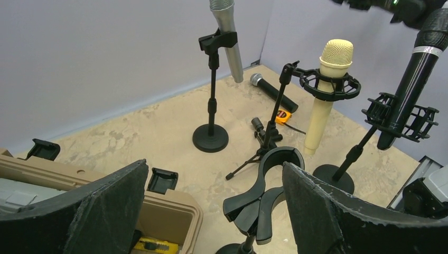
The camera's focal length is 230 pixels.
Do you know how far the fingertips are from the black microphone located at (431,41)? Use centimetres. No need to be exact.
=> 42 centimetres away.
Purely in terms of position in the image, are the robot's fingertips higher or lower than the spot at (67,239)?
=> In the image, the robot's fingertips appear higher than the spot at (67,239).
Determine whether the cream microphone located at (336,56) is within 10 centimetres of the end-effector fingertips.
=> no
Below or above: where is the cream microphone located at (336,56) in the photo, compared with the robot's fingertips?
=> In the photo, the cream microphone located at (336,56) is above the robot's fingertips.
